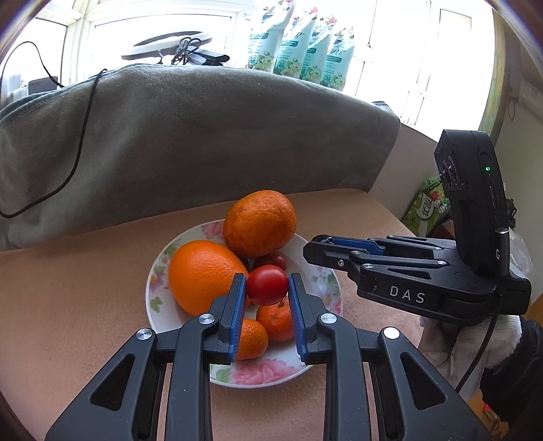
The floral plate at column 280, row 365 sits 13.3 cm from the camera.
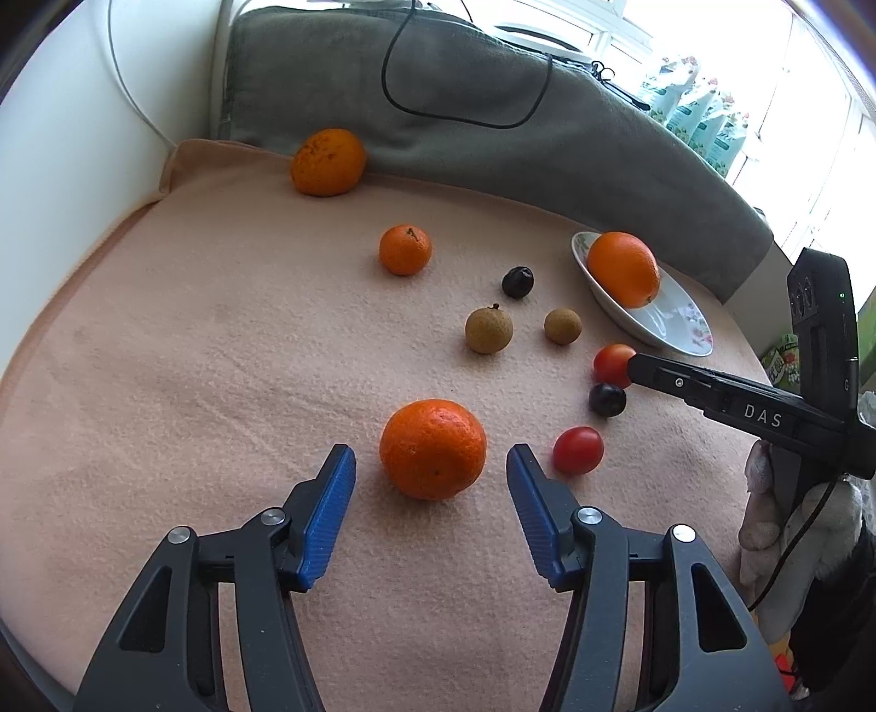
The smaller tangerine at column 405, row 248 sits 21.2 cm from the camera.
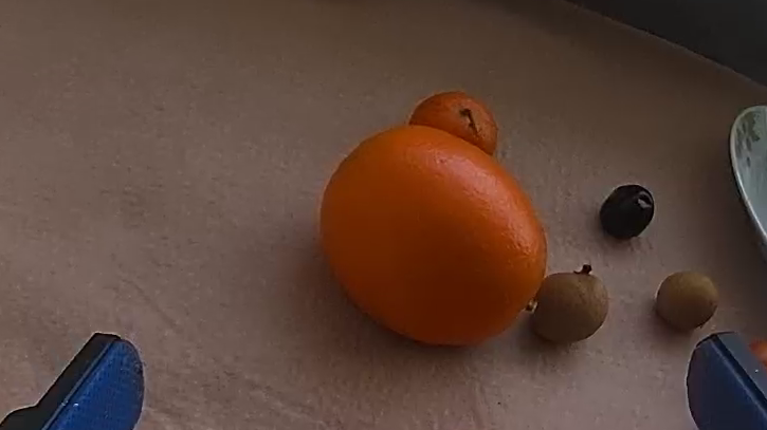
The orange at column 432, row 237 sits 18.6 cm from the camera.
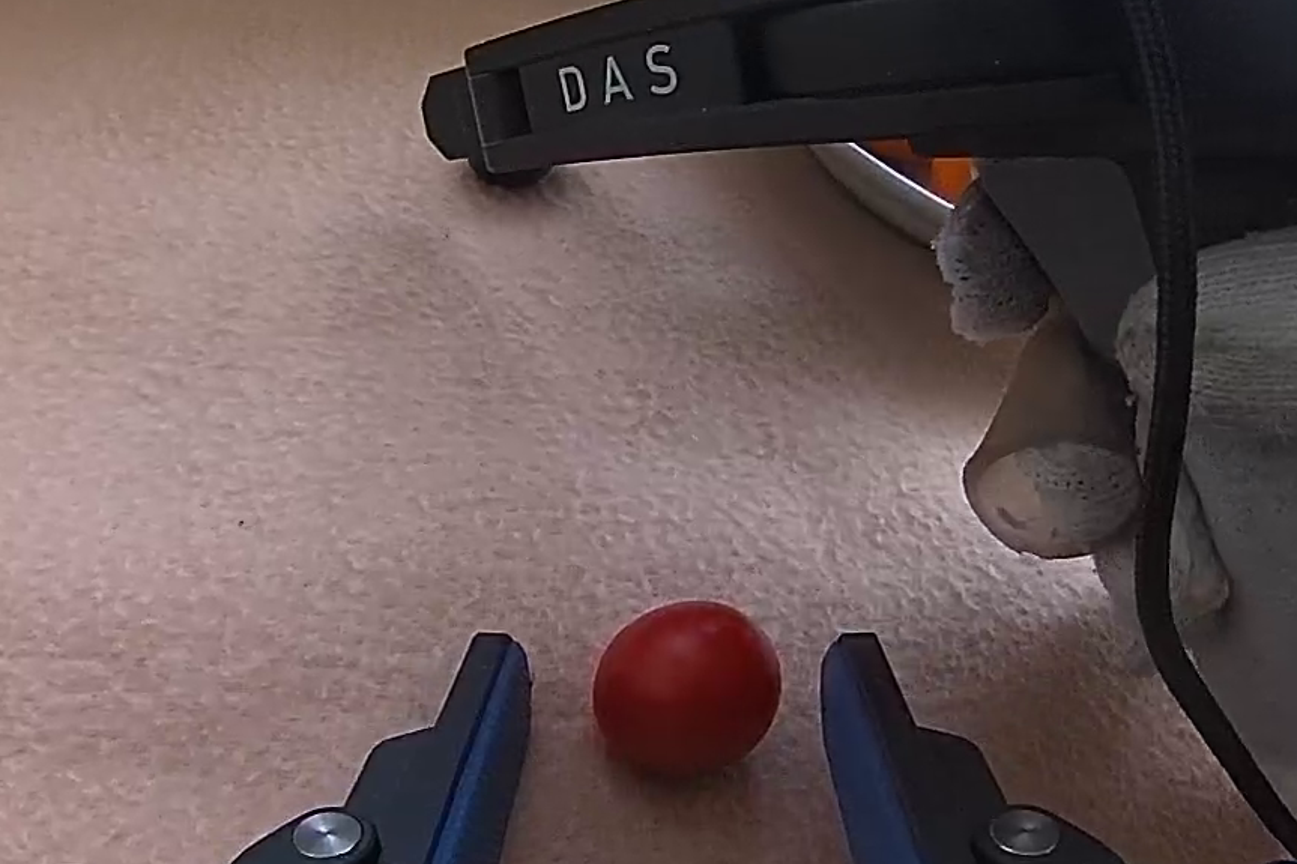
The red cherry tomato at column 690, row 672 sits 11.5 cm from the camera.
